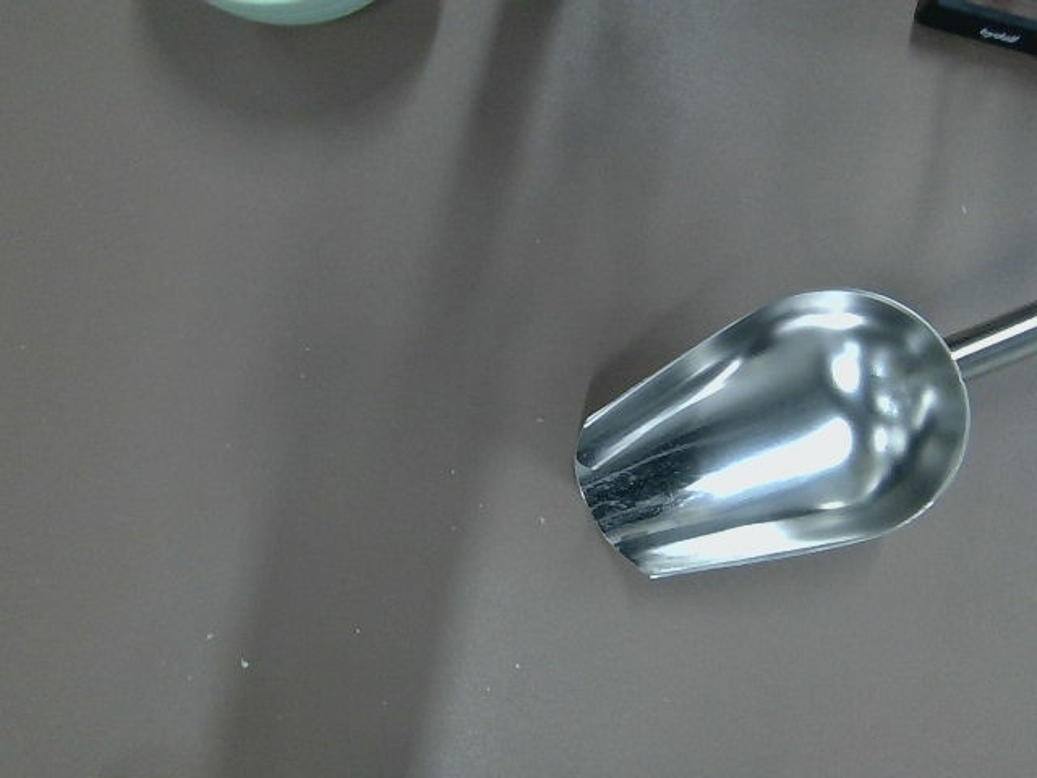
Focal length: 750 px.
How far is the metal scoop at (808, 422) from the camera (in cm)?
28.5
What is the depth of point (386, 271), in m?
0.328
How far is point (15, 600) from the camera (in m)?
0.331
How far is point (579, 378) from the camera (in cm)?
32.6
